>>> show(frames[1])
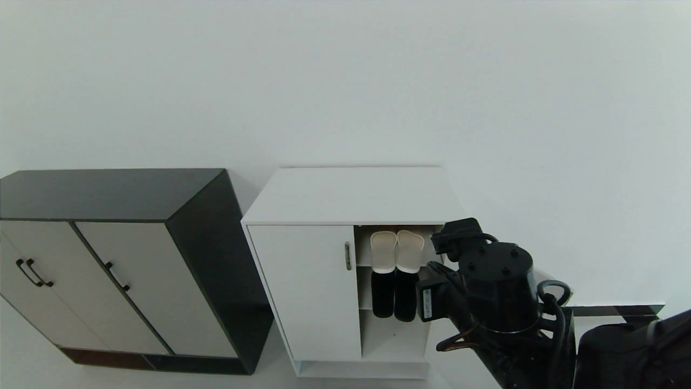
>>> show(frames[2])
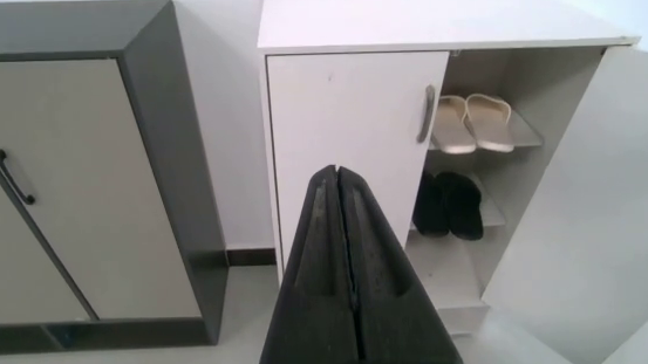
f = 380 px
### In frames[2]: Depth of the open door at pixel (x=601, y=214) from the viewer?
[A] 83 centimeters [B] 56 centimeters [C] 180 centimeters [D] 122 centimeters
B

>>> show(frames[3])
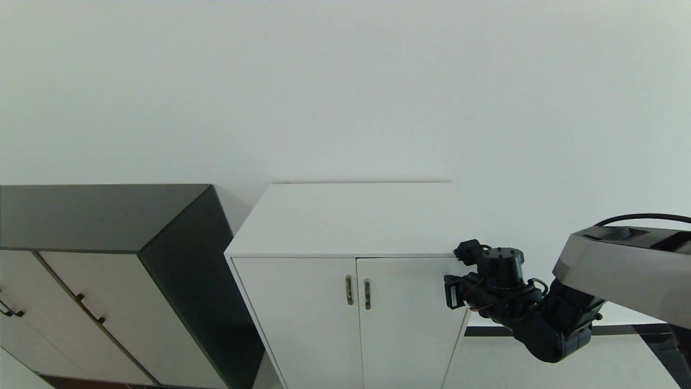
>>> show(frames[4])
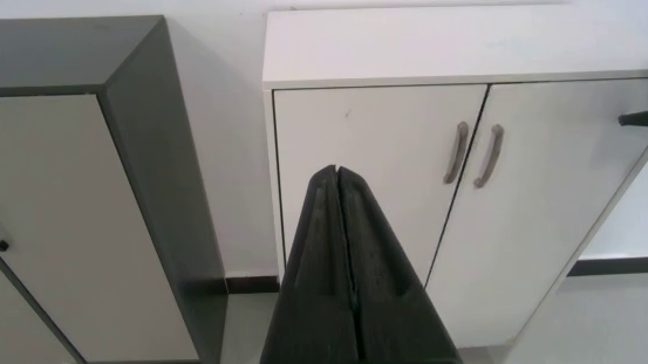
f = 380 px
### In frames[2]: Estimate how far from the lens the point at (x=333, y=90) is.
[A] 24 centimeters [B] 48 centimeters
B

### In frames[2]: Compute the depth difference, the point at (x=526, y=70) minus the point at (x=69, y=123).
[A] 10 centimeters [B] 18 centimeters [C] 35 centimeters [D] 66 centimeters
B

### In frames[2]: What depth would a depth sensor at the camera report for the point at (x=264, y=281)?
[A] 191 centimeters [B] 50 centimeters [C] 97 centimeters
C

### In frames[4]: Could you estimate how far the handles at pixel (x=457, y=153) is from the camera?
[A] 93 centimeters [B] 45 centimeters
B

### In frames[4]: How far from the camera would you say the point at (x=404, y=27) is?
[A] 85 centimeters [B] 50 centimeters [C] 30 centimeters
B

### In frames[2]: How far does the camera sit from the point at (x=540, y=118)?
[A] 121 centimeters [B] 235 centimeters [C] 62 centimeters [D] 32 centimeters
C

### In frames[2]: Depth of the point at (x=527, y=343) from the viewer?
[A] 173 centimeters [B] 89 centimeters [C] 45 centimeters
B

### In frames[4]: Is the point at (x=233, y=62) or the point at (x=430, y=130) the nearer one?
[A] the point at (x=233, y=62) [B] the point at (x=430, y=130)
B

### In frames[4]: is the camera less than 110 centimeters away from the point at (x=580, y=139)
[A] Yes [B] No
A

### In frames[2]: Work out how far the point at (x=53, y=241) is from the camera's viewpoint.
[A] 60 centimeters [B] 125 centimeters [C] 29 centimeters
A

